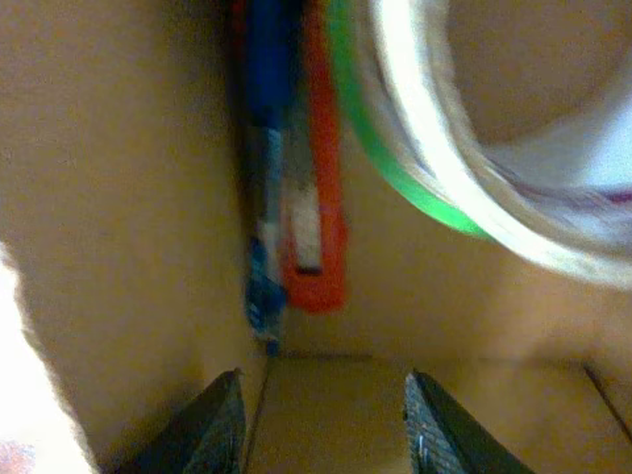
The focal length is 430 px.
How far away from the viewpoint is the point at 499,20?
0.377 feet

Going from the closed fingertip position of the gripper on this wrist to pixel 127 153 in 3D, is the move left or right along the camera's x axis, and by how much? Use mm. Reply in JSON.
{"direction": "left", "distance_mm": 32}

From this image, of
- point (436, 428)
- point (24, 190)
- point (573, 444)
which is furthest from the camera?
point (573, 444)

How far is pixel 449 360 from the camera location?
0.564 ft

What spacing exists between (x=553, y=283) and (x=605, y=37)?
81 millimetres

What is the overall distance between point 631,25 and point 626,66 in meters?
0.01

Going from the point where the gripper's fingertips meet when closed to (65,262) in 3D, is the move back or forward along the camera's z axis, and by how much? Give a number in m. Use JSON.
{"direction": "back", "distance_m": 0.040}

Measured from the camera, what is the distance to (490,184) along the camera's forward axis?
64 mm

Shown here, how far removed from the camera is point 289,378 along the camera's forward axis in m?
0.17

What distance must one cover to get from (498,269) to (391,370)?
0.189ft

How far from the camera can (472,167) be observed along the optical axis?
0.06 m

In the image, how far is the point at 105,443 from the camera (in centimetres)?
6.4

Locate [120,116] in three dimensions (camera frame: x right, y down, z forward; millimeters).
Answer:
(-30, -19, 67)

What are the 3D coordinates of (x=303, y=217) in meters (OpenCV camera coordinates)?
(-0.004, -0.006, 0.140)

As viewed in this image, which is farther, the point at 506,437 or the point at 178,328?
the point at 506,437

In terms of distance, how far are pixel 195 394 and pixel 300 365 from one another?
81 mm

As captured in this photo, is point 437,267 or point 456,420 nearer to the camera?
point 456,420

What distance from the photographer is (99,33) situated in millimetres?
62

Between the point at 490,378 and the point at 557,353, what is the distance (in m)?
0.03

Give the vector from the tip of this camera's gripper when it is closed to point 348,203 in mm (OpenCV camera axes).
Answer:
(9, -46, 47)

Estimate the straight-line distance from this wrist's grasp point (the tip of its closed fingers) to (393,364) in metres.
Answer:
0.08

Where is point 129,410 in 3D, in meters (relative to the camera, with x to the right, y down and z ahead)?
(-0.030, 0.028, 0.070)

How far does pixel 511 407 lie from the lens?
0.15 m

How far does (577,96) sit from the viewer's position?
0.400 feet

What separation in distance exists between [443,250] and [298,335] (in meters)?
0.07

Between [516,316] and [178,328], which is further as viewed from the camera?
[516,316]

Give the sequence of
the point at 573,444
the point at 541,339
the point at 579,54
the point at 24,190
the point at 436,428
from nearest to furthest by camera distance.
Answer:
the point at 24,190
the point at 436,428
the point at 579,54
the point at 573,444
the point at 541,339
